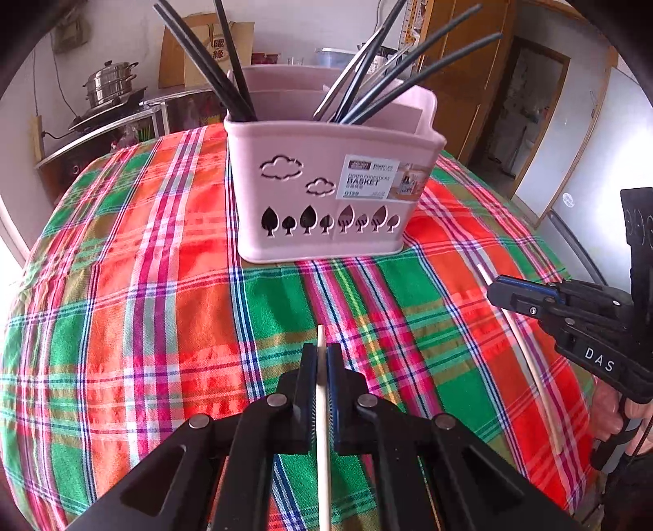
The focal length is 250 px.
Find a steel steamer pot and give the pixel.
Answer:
(110, 82)

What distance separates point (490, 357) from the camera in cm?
16.5

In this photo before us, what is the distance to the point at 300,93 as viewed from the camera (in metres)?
0.134

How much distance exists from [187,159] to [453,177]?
0.423 metres

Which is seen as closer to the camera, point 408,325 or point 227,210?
point 408,325

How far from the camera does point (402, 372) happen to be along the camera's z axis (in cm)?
15.2

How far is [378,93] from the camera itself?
0.108 metres

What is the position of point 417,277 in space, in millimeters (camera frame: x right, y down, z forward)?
(80, -8, 204)

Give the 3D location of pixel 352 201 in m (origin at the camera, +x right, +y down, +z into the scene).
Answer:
(0.020, -0.060, 0.170)

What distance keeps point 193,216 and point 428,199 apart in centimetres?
27.5

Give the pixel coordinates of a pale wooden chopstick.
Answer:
(323, 409)

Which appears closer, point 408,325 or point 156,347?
point 156,347

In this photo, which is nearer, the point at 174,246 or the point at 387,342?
the point at 387,342

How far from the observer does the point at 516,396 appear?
145 millimetres

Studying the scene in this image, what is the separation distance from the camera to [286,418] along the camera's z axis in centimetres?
7.2

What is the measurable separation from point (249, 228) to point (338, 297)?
0.082 meters

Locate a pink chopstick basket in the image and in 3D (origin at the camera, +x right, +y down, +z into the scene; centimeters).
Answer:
(327, 192), at (0.2, -6.3, 16.1)

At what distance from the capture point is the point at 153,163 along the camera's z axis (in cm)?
28.3

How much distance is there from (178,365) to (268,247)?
109 millimetres

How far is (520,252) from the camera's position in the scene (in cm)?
25.7
